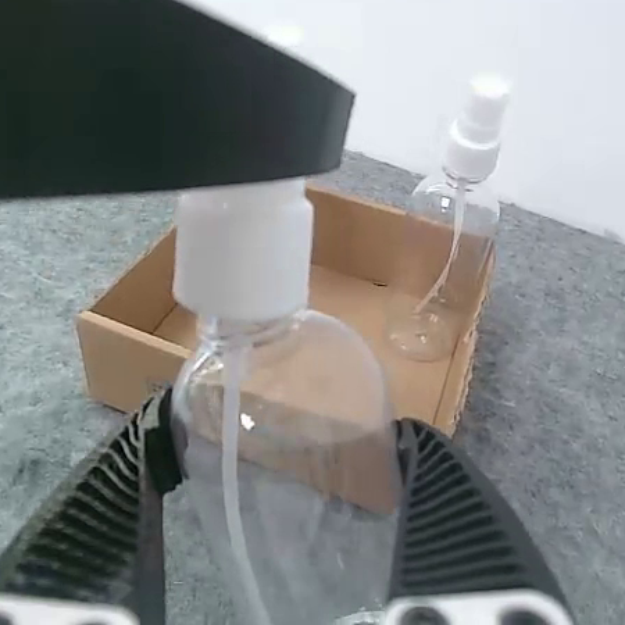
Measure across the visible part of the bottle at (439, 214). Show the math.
True span ~ 4.3 cm
Endpoints: (407, 207), (497, 227)
Span in pixels = sqrt((497 - 407)**2 + (227 - 207)**2) = 92 px
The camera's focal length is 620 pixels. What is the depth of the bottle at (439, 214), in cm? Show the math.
Distance = focal length * true span / span in pixels = 620 * 4.3 / 92 = 29.0 cm
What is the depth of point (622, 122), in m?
0.412
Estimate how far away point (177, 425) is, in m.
0.112
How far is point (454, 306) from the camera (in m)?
0.323
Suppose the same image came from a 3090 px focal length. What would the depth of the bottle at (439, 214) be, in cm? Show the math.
Distance = focal length * true span / span in pixels = 3090 * 4.3 / 92 = 144.4 cm
